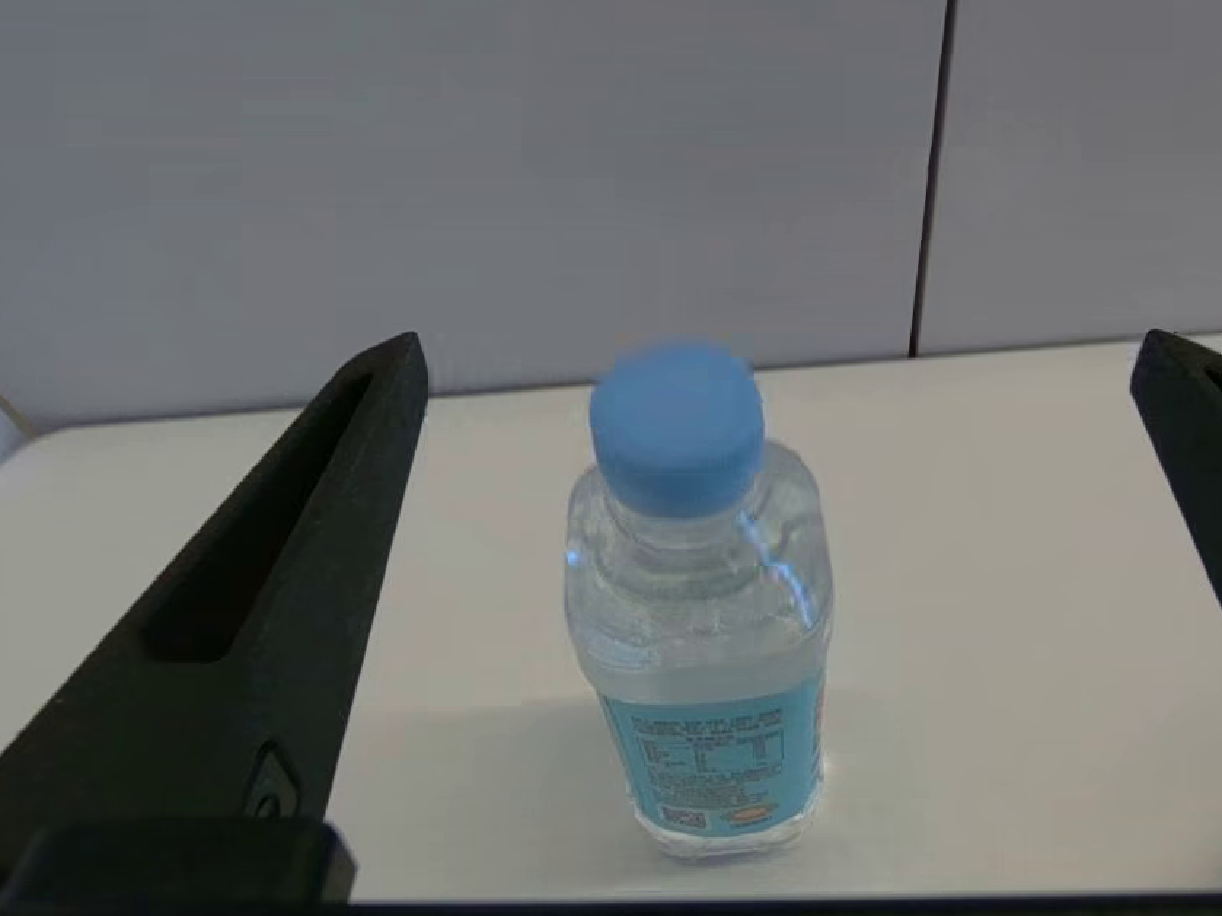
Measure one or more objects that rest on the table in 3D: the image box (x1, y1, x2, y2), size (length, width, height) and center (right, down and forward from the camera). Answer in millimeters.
- clear plastic water bottle: [565, 345, 833, 858]; [54, 40, 177]; [25, 53, 233] mm

